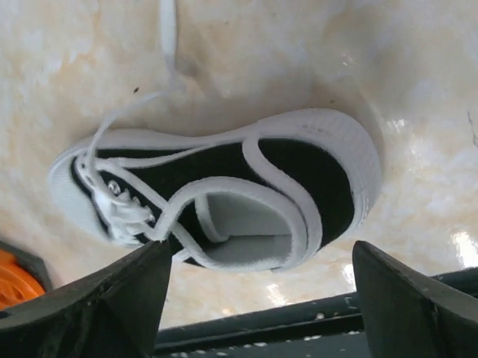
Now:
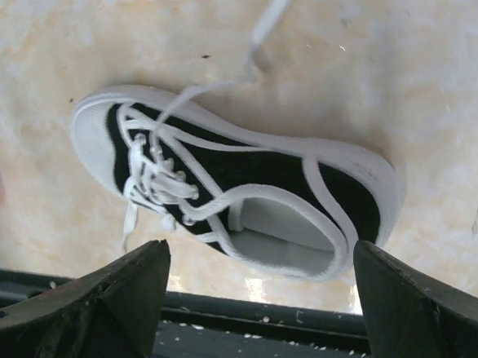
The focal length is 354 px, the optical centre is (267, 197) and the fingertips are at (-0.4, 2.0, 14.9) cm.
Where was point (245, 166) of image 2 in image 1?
[185, 169]
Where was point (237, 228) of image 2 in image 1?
[219, 238]
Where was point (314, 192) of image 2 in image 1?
[256, 170]
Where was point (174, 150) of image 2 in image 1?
[126, 180]
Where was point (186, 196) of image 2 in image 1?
[142, 219]
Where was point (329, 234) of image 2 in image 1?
[278, 208]
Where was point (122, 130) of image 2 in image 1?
[83, 179]
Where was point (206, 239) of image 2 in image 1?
[182, 257]
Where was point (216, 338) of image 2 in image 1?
[282, 350]
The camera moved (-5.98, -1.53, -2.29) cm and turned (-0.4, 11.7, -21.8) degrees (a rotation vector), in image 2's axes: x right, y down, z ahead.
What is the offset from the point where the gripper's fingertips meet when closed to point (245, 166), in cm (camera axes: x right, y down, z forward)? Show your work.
Match in image 1: (185, 169)
Lens distortion: small
With the camera's turn undone = (185, 169) rotated by (0.4, -11.7, 21.8) degrees = (124, 120)
Parallax in x = 124 - 245 = -121 px
Pixels from centre = 124 - 267 = -143 px
Depth = (focal length * move right - pixels from centre * move ahead) / parallax = (354 * (-5.98) - (-143) * (-2.29)) / (-121) = (-2116.92 - 327.47) / (-121) = -2444.39 / (-121) = 20.2 cm
Right of the camera = (x - centre x) * depth / focal length = (245 - 267) * 20.2 / 354 = -1.3 cm
Down from the camera = (y - centre y) * depth / focal length = (166 - 197) * 20.2 / 354 = -1.8 cm
Offset = (right, down, depth) - fingertips = (-1.3, -1.8, 20.2) - (-0.4, 2.0, 14.9) = (-0.9, -3.8, 5.3) cm
Is that point where the fingertips would close? no
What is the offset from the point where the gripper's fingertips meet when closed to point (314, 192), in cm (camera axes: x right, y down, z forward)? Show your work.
Match in image 1: (256, 170)
Lens distortion: small
With the camera's turn undone = (256, 170) rotated by (0.4, -11.7, 21.8) degrees = (196, 151)
Parallax in x = 196 - 314 = -118 px
Pixels from centre = 196 - 267 = -71 px
Depth = (focal length * move right - pixels from centre * move ahead) / parallax = (354 * (-5.98) - (-71) * (-2.29)) / (-118) = (-2116.92 - 162.59) / (-118) = -2279.51 / (-118) = 19.3 cm
Right of the camera = (x - centre x) * depth / focal length = (314 - 267) * 19.3 / 354 = 2.6 cm
Down from the camera = (y - centre y) * depth / focal length = (192 - 197) * 19.3 / 354 = -0.3 cm
Offset = (right, down, depth) - fingertips = (2.6, -0.3, 19.3) - (-0.4, 2.0, 14.9) = (3.0, -2.3, 4.4) cm
Is that point where the fingertips would close? no
